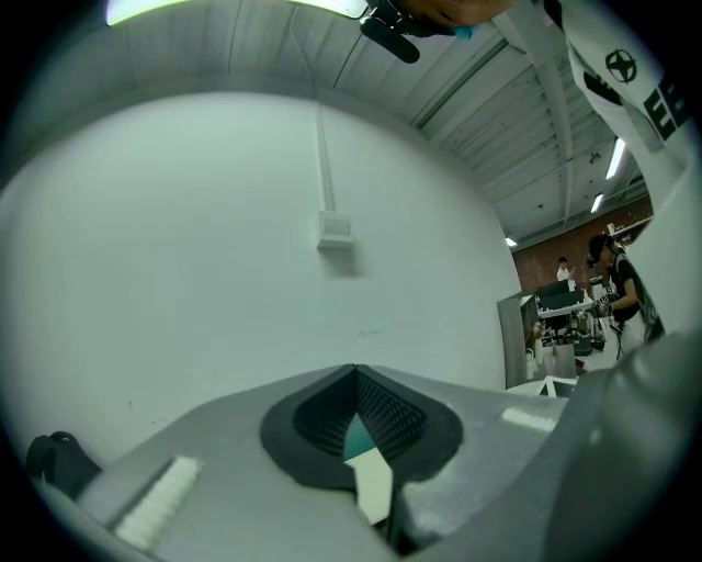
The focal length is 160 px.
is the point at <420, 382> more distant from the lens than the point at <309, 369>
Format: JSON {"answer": false}
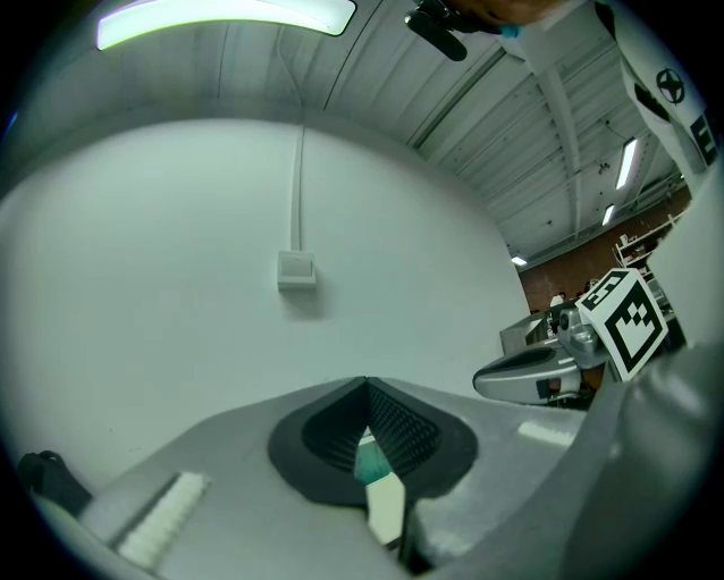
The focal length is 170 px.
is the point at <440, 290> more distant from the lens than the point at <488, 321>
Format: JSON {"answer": false}
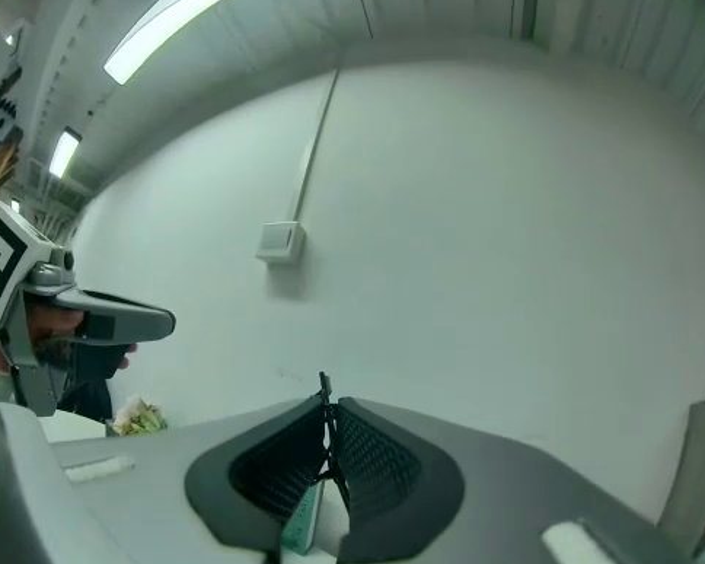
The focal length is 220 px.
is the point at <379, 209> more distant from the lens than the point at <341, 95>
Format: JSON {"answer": false}
